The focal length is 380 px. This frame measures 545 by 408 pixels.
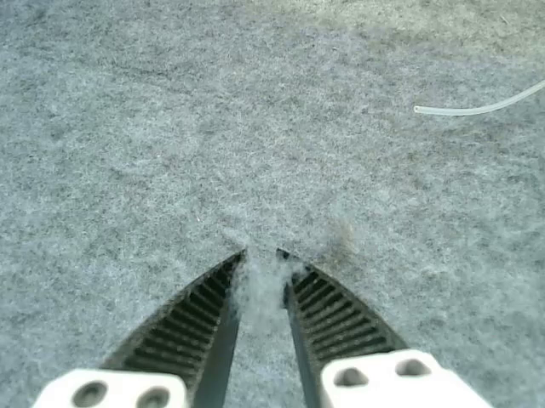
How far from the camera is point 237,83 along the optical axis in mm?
206

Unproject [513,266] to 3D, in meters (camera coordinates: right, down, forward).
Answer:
(0.104, 0.027, 0.166)

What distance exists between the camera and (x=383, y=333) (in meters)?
0.091

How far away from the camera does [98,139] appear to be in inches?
7.74

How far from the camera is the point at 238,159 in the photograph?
18.9 centimetres

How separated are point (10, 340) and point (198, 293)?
0.345ft

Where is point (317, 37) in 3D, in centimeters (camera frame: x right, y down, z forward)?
(2.5, -9.3, 21.6)

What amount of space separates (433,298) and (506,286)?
31 millimetres

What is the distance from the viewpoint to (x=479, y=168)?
183mm

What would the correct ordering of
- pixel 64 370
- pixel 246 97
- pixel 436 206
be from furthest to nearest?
pixel 246 97 > pixel 436 206 > pixel 64 370

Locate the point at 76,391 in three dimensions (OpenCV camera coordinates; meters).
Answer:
(-0.035, 0.034, 0.069)

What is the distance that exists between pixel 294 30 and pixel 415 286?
153 millimetres

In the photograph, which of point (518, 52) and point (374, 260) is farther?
point (518, 52)

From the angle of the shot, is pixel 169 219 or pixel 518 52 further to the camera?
pixel 518 52

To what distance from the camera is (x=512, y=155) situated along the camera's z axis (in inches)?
7.28

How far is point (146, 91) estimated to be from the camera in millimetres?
206

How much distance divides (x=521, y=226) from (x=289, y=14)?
0.166 metres

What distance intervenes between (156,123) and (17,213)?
0.078 m

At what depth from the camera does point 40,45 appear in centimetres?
22.1

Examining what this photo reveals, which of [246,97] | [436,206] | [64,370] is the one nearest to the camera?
[64,370]

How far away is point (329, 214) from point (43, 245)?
13.1 centimetres

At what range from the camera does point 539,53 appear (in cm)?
20.7
